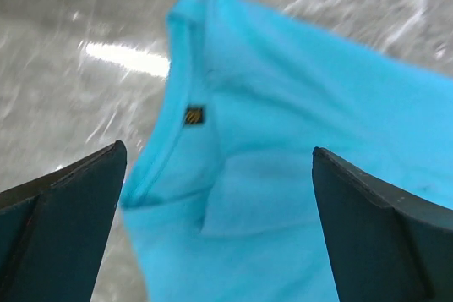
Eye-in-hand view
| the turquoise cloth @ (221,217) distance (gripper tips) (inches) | 6.0 |
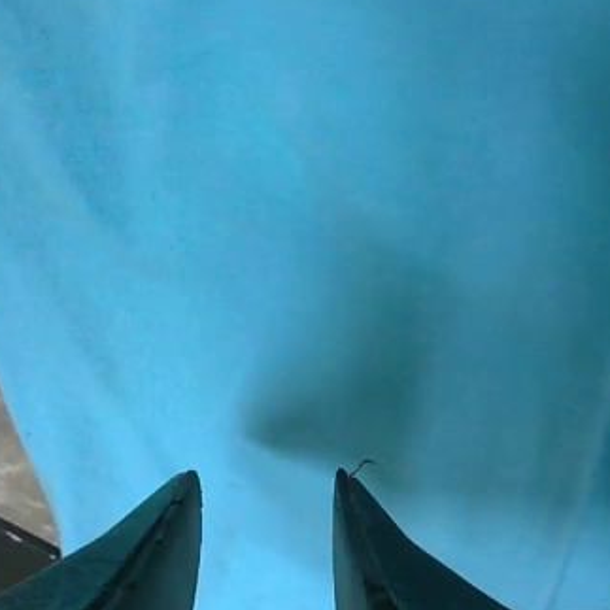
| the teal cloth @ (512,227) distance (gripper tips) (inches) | 2.7 |
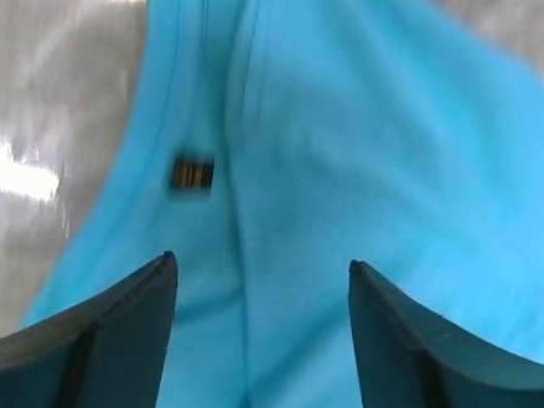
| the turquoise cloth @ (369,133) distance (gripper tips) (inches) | 3.3 |
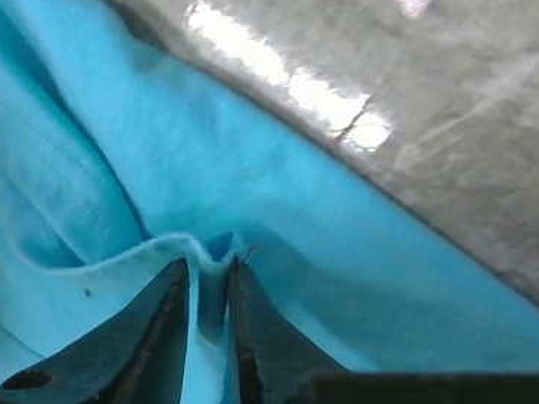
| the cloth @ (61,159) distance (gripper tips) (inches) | 2.4 |
